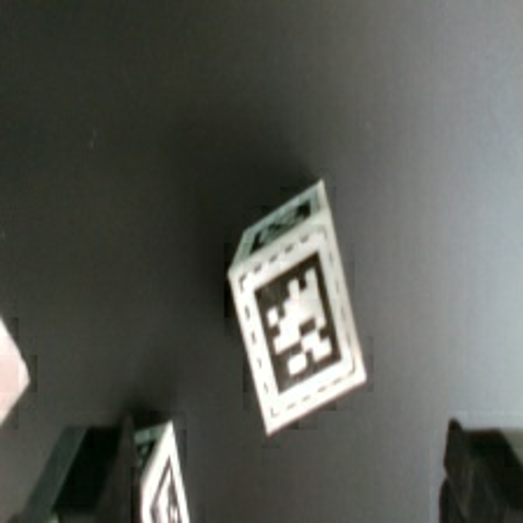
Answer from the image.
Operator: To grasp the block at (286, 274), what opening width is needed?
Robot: 3.1 cm
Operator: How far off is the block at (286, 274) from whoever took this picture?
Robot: 10.4 cm
